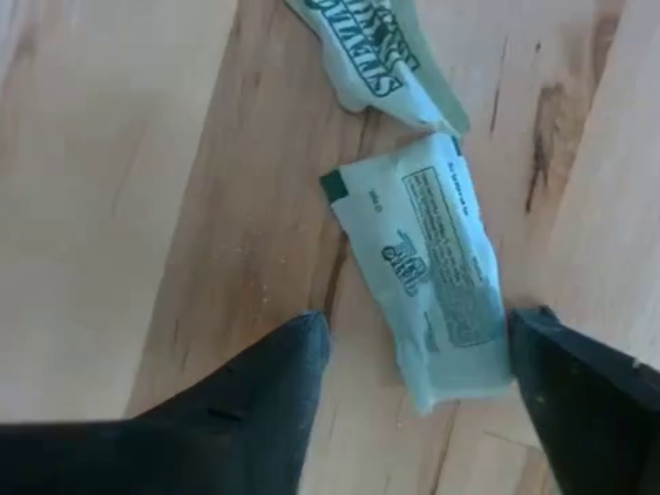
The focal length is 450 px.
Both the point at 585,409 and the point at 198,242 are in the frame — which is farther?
the point at 198,242

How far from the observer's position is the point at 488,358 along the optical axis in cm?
10.3

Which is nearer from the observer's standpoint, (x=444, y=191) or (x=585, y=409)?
(x=585, y=409)

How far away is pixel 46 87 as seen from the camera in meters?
0.111

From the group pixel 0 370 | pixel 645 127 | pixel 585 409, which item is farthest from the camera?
pixel 0 370

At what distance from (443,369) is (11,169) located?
11.3cm

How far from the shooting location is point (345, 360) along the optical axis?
108 millimetres

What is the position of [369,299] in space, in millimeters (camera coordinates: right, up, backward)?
(10, -12, -106)

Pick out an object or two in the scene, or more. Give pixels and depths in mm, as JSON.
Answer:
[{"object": "green-and-white packet", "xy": [435, 275], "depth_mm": 102}]

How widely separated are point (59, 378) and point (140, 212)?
0.150 feet

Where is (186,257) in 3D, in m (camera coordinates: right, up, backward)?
(-0.034, -0.002, -0.110)

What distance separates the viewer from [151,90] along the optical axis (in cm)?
10.8

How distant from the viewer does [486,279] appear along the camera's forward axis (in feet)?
0.329

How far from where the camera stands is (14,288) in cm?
11.5

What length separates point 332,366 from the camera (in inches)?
4.26

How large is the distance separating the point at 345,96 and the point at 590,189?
6.1cm

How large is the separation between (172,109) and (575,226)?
9.8 cm

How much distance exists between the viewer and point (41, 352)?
0.116 meters
